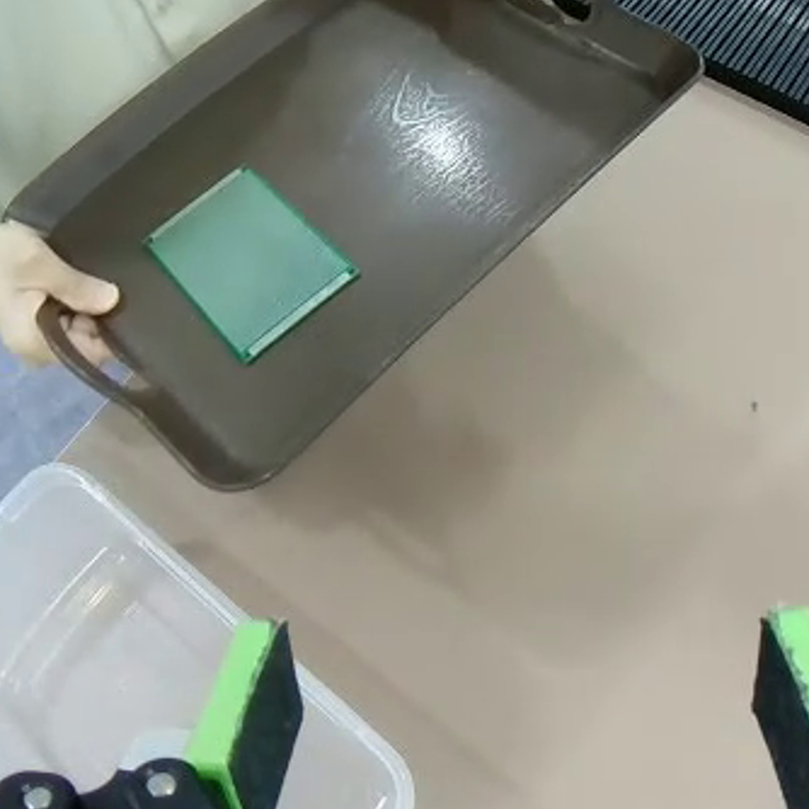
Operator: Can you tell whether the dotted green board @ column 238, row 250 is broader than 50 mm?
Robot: Yep.
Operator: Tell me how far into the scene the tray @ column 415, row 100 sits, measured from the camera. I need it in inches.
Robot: About 22.3 in.
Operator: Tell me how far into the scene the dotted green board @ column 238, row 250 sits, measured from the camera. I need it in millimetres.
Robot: About 522 mm.
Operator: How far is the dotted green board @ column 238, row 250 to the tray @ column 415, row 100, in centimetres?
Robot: About 15.6 cm.
